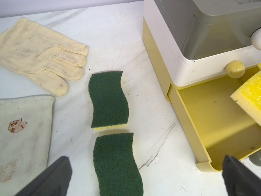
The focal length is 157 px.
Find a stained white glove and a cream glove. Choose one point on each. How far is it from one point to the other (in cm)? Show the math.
Stained white glove: pixel (2, 139), depth ≈ 28.3 cm
Cream glove: pixel (33, 54), depth ≈ 37.6 cm
Gap in the image plane ≈ 15.6 cm
Depth gap = 37.6 - 28.3 = 9.3 cm
Distance = √(gap in the image plane² + depth gap²) = √(15.6² + 9.3²) = 18.2 cm
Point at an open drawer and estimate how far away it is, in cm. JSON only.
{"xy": [207, 112], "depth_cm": 33.4}
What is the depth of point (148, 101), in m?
0.345
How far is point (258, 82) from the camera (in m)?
0.206
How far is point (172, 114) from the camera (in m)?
0.333
